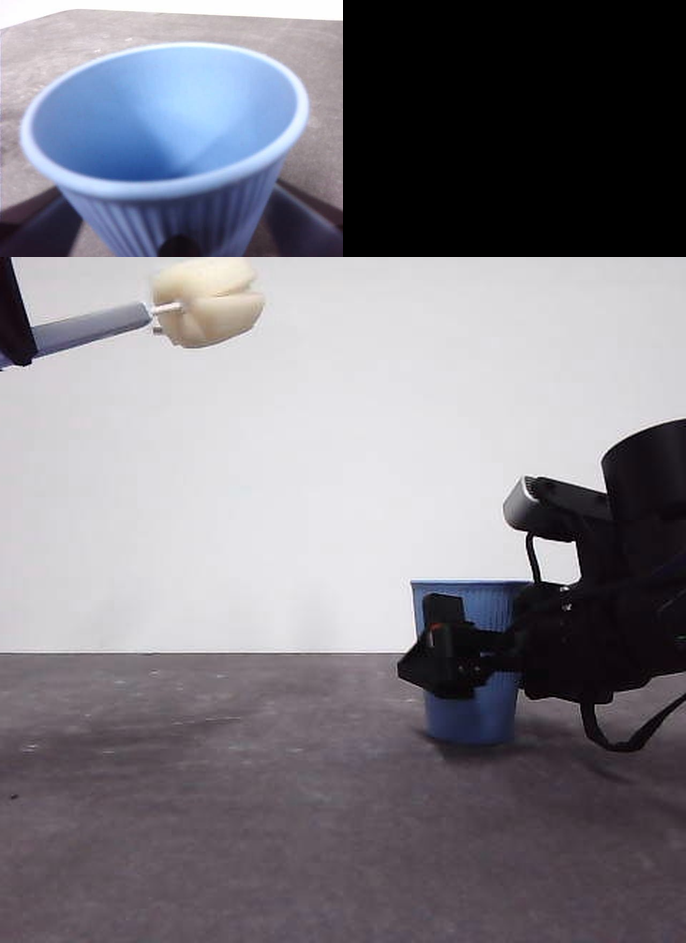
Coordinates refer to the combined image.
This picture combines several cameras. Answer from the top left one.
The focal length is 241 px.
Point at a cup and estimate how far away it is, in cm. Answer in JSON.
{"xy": [166, 155], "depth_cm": 13.0}
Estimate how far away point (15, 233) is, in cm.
6.5
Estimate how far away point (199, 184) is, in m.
0.05
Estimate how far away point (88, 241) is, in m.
0.15
